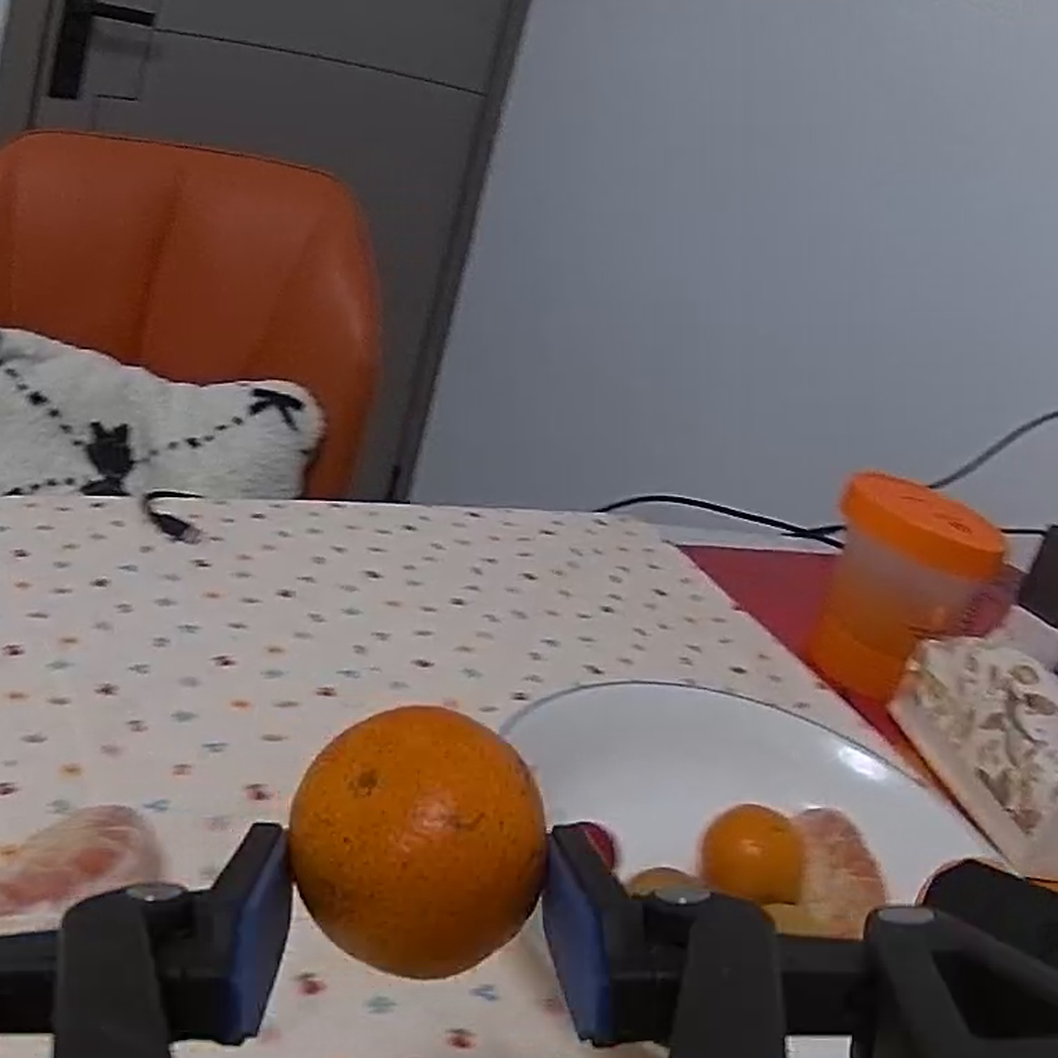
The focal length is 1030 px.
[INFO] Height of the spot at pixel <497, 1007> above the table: 0.0 cm.
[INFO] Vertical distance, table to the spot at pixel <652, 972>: 15.4 cm.
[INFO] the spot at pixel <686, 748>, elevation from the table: 2.3 cm.
